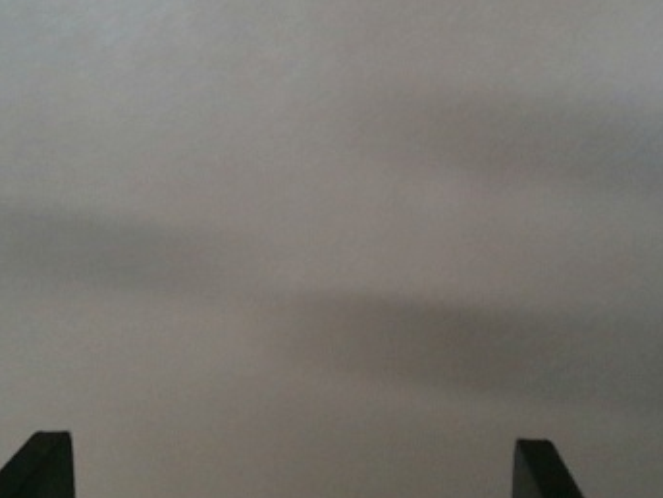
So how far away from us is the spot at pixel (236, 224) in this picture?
29.7 centimeters
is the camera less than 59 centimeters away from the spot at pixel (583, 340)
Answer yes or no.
Yes
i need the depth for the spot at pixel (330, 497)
32.5 centimeters
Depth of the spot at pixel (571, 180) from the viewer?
28.9 centimeters
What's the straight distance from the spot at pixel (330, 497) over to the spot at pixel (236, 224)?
12.4 centimeters
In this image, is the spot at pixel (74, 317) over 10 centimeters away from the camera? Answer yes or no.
Yes
